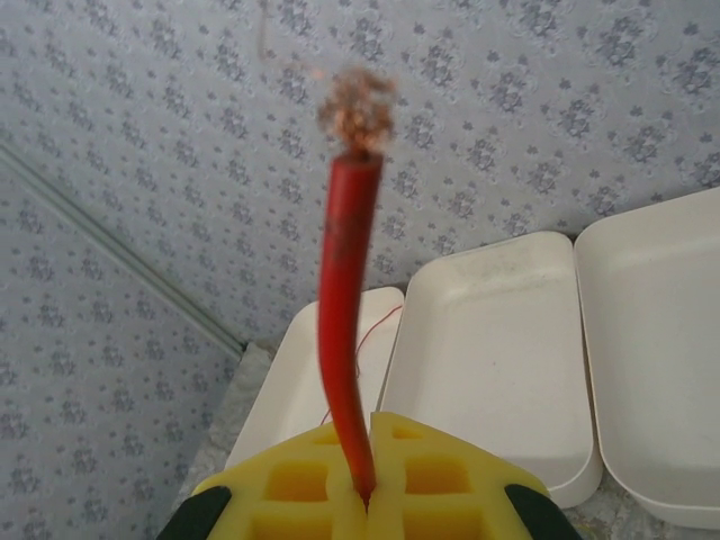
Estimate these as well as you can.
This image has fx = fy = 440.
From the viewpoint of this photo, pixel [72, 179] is 31.2 in away.
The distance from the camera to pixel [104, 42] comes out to 22.8 in.
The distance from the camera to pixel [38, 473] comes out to 27.7 in.
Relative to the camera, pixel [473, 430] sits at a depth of 22.3 in.
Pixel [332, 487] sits 2.5 in from the camera.
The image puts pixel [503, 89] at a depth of 19.9 in.
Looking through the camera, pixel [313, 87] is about 22.0 in away.
